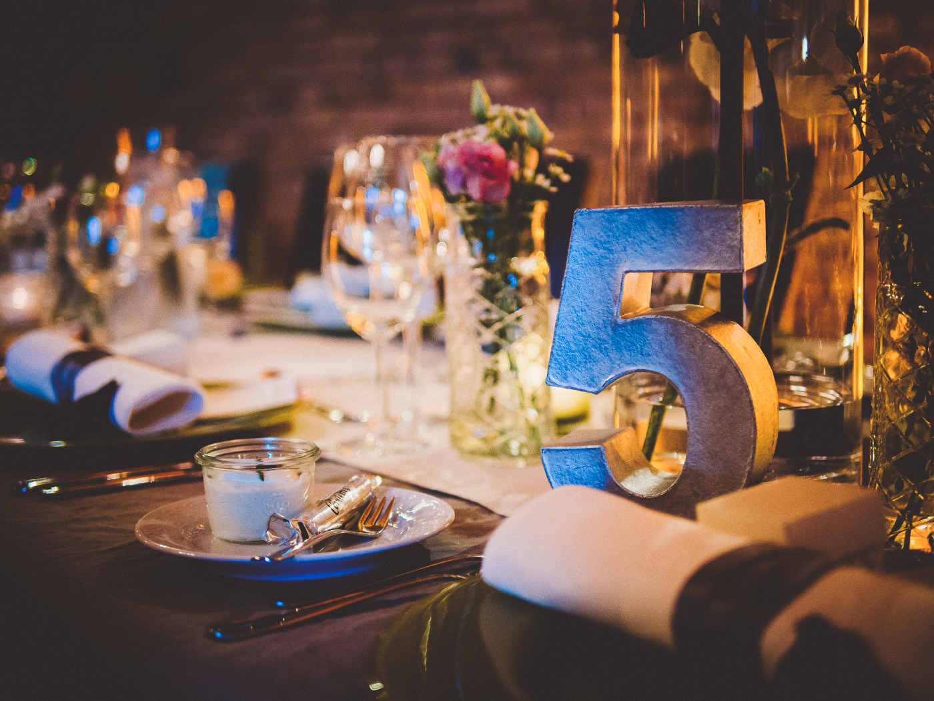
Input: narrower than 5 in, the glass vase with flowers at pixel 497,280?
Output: yes
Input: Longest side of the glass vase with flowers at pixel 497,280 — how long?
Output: 9.6 in
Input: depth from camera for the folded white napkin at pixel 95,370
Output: 32.3 in
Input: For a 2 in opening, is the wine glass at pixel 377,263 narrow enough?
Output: no
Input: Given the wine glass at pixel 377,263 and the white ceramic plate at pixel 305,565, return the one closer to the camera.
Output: the white ceramic plate
